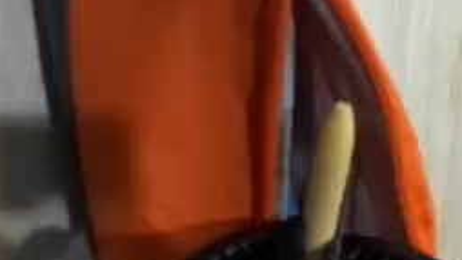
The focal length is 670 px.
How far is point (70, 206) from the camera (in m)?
0.257
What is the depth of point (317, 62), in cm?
20.8
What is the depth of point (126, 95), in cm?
21.5
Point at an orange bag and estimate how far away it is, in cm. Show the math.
Location: (222, 48)
Edges: (72, 85), (369, 43)
Size in the image = √((369 − 72)² + (85 − 43)²) = 300 px
True size ≈ 10.0 cm
Distance from the camera = focal length × true size / size in the image = 670 × 10.0 / 300 = 22.3 cm
